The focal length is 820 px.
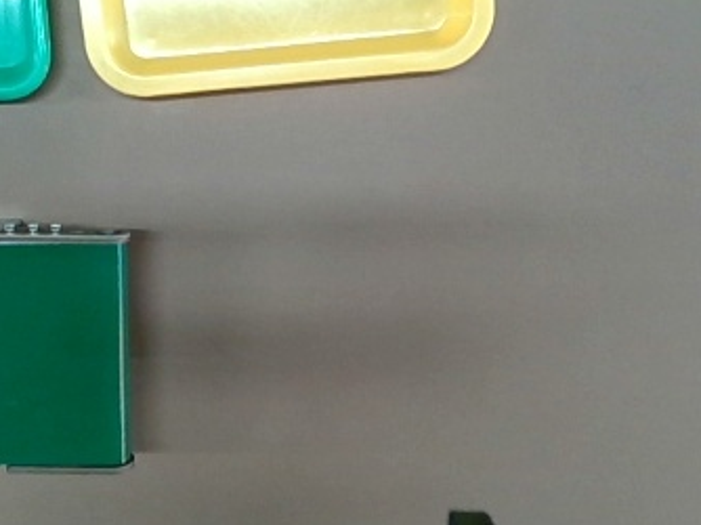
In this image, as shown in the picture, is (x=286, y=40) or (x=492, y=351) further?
(x=492, y=351)

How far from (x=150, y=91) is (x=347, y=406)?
0.876ft

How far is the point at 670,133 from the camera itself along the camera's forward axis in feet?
1.923

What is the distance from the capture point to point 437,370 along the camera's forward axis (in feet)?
1.992

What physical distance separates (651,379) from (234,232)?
0.327 m

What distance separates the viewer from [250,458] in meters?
0.607

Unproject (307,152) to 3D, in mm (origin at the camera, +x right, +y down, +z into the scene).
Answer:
(-31, -76, 561)

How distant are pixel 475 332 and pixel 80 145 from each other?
0.311 metres

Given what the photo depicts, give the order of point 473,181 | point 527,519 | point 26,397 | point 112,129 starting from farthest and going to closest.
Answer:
1. point 527,519
2. point 473,181
3. point 112,129
4. point 26,397

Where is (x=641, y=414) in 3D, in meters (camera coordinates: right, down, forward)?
(0.215, 0.113, 0.632)

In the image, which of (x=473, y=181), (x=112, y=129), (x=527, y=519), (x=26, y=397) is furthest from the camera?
(x=527, y=519)

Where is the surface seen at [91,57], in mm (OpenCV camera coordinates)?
(-172, -136, 520)

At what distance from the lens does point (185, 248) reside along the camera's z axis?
1.858 feet

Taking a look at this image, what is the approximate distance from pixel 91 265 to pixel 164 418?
150 millimetres

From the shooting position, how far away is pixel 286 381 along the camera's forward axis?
0.597 metres

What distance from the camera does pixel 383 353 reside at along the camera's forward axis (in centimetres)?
60.0

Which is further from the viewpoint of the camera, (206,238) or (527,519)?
(527,519)

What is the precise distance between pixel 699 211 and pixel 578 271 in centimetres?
9.5

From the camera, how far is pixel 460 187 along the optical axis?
1.897ft

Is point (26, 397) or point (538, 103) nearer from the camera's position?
point (26, 397)

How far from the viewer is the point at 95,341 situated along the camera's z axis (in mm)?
508

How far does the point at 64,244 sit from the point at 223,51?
16.8 cm

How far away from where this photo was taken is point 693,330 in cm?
62.1
